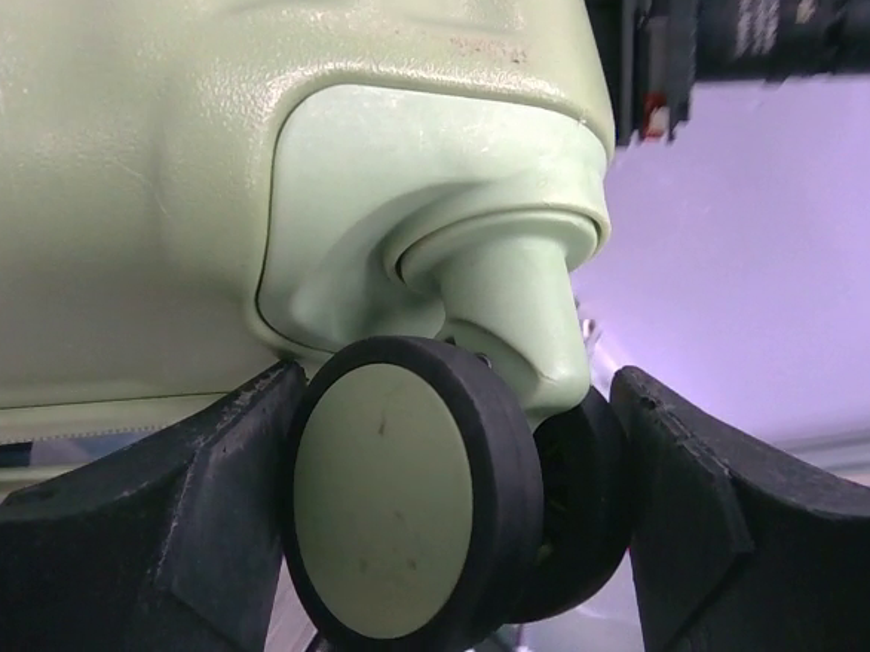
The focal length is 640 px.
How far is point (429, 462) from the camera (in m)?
0.10
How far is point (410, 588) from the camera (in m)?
0.10
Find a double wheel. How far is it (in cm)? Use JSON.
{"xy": [458, 514], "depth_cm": 10.1}
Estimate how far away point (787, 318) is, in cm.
57.6
